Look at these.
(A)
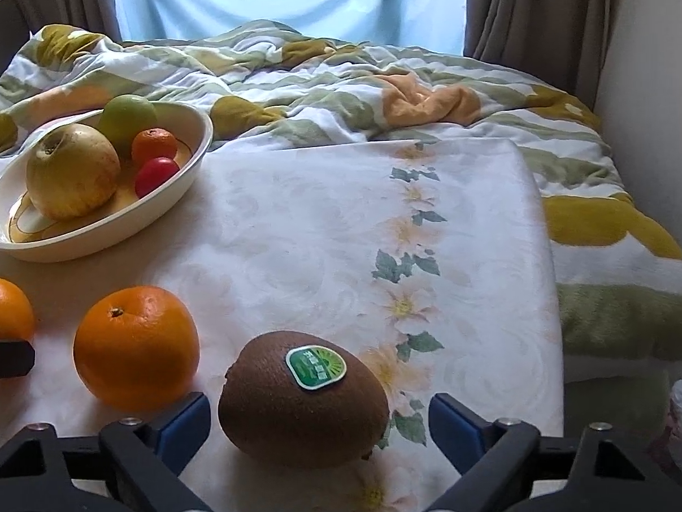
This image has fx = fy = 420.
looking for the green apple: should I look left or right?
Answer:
Left.
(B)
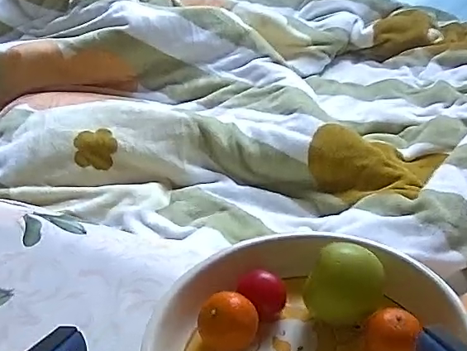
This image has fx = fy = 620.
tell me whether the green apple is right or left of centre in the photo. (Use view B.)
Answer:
Right.
